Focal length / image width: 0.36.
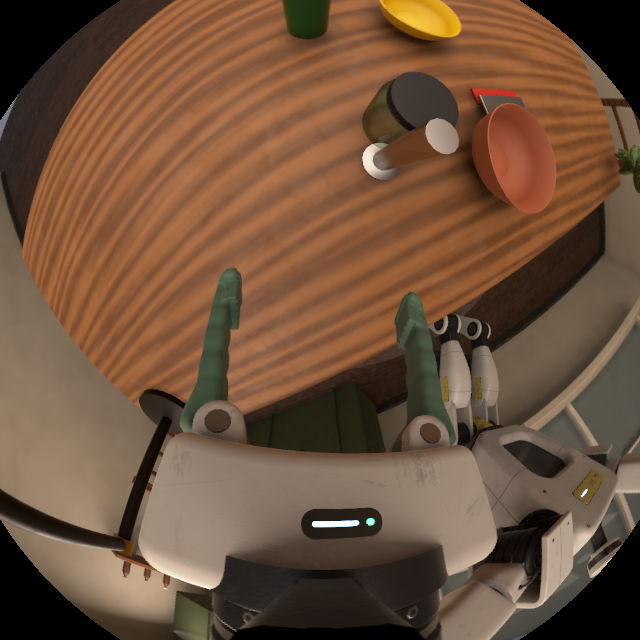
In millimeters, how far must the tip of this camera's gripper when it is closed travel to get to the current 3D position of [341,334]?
257

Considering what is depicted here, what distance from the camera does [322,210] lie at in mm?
312

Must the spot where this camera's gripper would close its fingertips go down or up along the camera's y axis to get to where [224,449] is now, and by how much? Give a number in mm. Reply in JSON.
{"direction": "down", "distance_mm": 52}

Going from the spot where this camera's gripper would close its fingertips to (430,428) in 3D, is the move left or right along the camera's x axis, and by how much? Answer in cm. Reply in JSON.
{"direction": "right", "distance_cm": 4.0}

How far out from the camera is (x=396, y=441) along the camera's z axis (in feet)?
0.269

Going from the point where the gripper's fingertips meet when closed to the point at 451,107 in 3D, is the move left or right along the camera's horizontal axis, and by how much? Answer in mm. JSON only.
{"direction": "right", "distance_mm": 140}

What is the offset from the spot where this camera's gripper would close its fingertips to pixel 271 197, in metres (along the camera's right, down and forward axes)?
(-0.074, -0.163, 0.123)

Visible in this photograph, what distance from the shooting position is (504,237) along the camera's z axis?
0.324m

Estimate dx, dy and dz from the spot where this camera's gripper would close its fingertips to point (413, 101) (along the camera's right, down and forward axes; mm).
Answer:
(94, -204, -36)

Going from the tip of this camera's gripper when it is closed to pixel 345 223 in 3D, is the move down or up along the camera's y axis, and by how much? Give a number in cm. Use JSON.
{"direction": "up", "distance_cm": 12.8}

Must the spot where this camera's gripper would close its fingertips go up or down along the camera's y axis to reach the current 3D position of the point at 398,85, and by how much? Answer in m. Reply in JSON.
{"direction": "up", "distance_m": 0.219}

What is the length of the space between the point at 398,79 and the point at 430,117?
0.176 feet

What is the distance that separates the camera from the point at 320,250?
13.55 inches

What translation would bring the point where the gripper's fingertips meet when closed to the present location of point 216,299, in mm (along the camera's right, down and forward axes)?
(-66, 6, -46)

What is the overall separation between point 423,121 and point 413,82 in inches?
1.98

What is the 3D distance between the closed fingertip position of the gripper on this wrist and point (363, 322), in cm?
25.2

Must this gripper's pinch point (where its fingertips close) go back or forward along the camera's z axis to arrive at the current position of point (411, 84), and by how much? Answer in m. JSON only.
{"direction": "back", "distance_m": 0.047}

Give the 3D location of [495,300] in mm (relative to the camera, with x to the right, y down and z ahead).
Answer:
(1323, -147, 1354)

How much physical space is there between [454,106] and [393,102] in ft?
0.247

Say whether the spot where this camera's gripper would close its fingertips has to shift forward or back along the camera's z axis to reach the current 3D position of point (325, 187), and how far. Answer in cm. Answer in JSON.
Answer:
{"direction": "forward", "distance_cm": 11.8}
